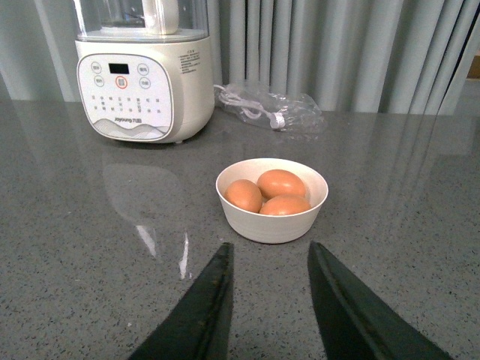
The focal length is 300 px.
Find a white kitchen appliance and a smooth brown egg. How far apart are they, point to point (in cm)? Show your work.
White kitchen appliance: at (145, 78), depth ~ 42.9 cm
Smooth brown egg: at (242, 194), depth ~ 31.2 cm
Gap in the image plane ~ 21.4 cm
Depth gap = 42.9 - 31.2 = 11.7 cm
Total distance = sqrt(gap in the image plane**2 + depth gap**2) = sqrt(21.4**2 + 11.7**2) = 24.4 cm
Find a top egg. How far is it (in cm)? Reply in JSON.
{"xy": [275, 181], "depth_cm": 34.1}
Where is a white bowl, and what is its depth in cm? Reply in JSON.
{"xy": [267, 229], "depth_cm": 28.5}
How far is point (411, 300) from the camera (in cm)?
24.7
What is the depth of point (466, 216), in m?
0.350
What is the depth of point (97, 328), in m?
0.224
